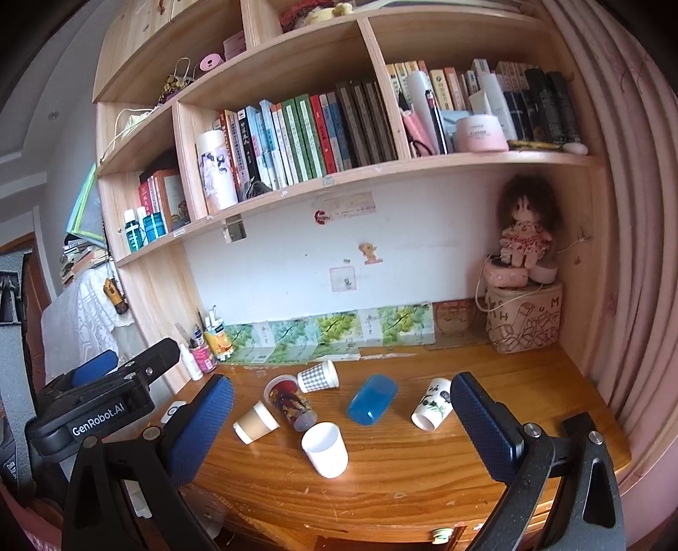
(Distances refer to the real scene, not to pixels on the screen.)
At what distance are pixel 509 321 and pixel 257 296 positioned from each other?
73.2cm

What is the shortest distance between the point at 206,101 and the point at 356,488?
0.80 m

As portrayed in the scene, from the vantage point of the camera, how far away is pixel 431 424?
0.42 m

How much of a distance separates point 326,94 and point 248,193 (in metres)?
0.27

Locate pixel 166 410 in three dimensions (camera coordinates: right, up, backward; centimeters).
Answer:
(-53.0, -33.3, -59.8)

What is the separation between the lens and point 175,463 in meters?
0.06

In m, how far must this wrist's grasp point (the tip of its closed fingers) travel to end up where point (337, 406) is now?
0.46

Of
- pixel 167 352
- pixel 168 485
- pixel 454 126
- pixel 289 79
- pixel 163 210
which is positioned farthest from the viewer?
pixel 163 210

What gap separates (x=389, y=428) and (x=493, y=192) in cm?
60.8

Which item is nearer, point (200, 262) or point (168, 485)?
point (168, 485)

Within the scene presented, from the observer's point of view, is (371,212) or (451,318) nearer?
(371,212)

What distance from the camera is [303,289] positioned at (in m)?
0.77

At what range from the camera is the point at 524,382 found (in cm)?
44.9

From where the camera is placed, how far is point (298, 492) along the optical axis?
348mm

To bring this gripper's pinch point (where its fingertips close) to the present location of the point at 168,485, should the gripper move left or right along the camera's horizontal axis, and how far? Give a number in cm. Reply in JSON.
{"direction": "left", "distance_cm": 4.9}

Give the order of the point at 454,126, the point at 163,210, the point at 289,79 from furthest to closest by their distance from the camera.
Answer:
1. the point at 163,210
2. the point at 289,79
3. the point at 454,126

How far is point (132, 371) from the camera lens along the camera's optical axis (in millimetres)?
105

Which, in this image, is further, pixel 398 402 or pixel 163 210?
pixel 163 210

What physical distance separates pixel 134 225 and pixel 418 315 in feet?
2.88

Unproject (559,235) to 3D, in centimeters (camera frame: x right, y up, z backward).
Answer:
(50.0, 14.9, -43.8)

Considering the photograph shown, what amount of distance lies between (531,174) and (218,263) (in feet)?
3.18

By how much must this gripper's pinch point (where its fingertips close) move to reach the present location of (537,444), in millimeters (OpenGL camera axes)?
(61, -11, 72)

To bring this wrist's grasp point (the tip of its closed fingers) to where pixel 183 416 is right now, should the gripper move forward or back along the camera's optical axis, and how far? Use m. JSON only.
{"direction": "back", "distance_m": 0.051}

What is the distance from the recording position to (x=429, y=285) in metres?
0.68

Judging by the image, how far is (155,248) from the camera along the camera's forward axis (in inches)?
18.52

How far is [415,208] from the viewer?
61.6 cm

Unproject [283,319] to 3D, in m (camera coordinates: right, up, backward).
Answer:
(-0.194, -0.065, -0.825)
